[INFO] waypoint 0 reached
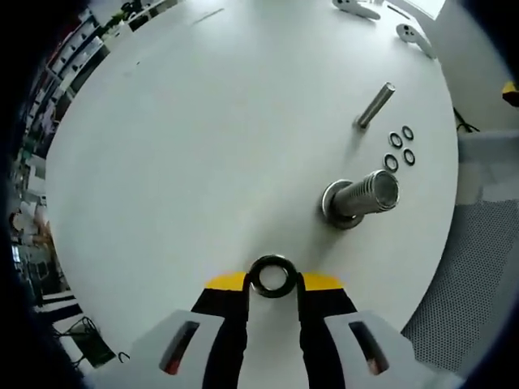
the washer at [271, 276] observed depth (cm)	12.6
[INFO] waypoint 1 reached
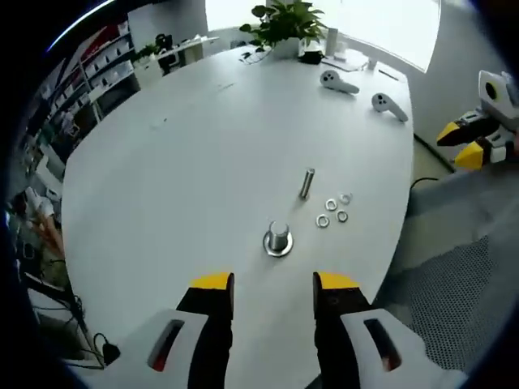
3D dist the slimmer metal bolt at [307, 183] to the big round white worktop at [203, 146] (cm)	22.5
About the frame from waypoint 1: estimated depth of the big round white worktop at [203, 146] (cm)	31.7
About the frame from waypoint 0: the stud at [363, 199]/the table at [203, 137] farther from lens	table
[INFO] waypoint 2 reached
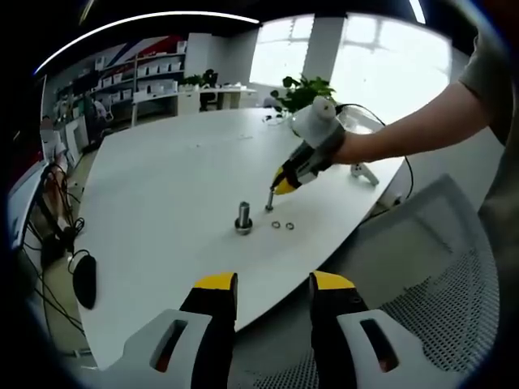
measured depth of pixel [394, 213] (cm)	31.4
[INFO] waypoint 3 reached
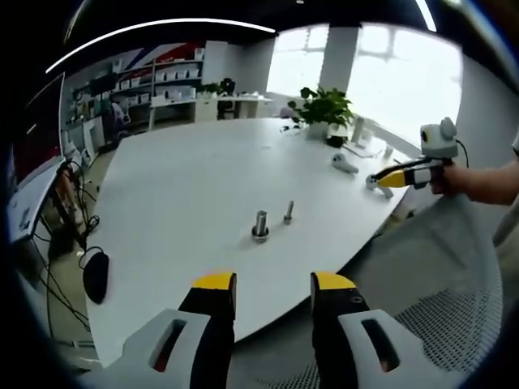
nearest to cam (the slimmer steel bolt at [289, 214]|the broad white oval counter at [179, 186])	slimmer steel bolt
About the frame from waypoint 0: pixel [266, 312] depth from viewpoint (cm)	12.1
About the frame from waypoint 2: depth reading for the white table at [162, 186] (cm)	40.7
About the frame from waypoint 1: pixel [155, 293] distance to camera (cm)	17.7
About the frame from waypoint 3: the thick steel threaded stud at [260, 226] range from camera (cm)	32.9
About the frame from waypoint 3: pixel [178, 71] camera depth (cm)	376.6
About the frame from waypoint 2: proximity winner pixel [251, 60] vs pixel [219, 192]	pixel [219, 192]
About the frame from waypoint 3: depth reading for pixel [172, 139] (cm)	76.4
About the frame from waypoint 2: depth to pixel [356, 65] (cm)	185.3
